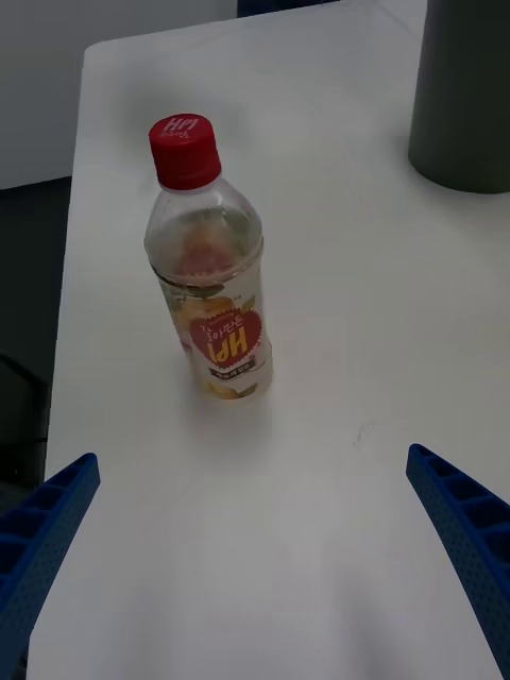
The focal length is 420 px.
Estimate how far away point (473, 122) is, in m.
0.408
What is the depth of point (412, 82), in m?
0.630
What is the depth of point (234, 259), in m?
0.221
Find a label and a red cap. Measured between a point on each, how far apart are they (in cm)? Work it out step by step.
Label: at (226, 342), depth ≈ 26.9 cm
Red cap: at (185, 152), depth ≈ 18.2 cm
Difference across the image ≈ 8.4 cm
Depth difference = 26.9 - 18.2 = 8.7 cm
Straight-line distance = √(difference across the image² + depth difference²) = √(8.4² + 8.7²) = 12.1 cm
